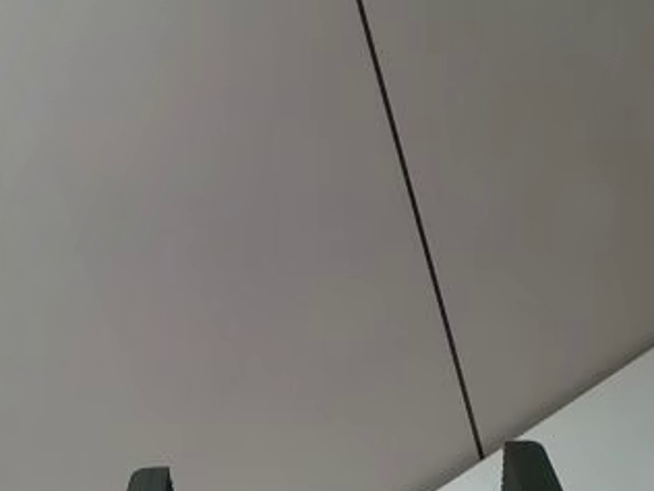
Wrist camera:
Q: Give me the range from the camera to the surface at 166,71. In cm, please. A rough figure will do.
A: ~46 centimeters
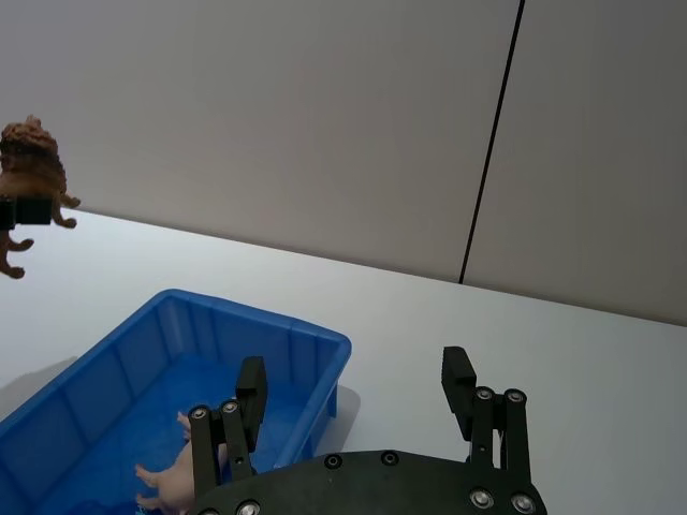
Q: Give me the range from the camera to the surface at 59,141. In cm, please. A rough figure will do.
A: ~58 centimeters
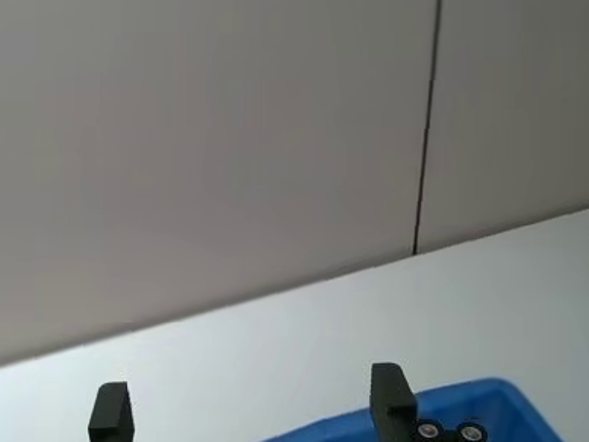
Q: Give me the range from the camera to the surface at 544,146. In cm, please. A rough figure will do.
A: ~63 centimeters
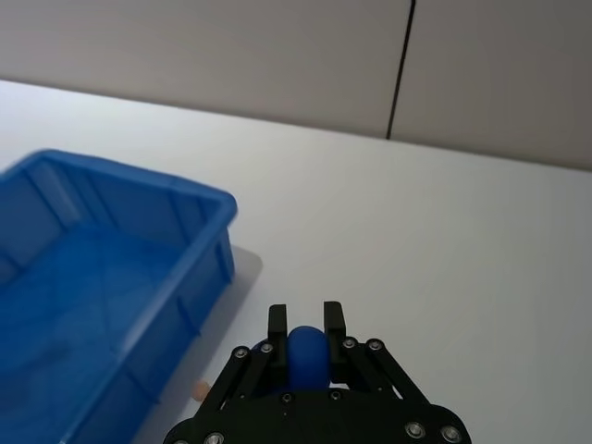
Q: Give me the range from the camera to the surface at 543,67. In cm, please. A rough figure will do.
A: ~33 centimeters
